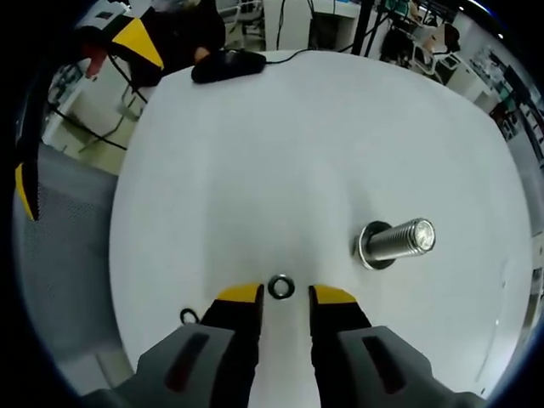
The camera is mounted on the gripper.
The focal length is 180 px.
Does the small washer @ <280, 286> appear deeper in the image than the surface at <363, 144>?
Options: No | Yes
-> No
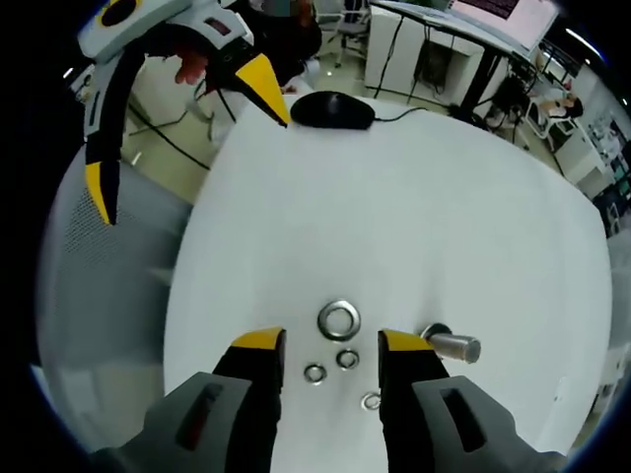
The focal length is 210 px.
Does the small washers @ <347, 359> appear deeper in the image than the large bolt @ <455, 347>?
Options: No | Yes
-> Yes
